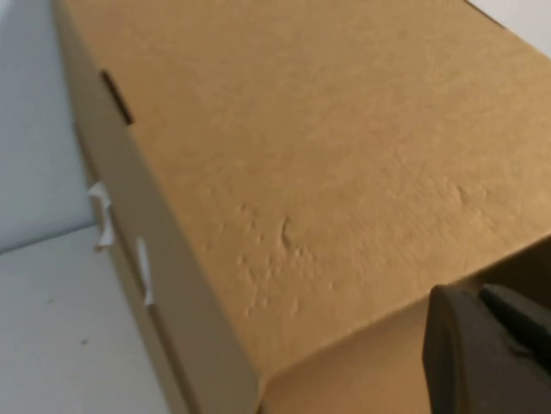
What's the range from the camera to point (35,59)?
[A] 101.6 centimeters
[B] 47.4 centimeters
B

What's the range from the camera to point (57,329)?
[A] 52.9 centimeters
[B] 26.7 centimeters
A

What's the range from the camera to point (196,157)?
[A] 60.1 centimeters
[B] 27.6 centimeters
B

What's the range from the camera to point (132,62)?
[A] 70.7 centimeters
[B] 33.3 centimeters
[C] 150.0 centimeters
B

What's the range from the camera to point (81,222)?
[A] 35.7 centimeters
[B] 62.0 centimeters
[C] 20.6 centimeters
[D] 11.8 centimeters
B

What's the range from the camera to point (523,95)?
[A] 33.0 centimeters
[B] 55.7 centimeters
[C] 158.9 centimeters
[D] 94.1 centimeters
A

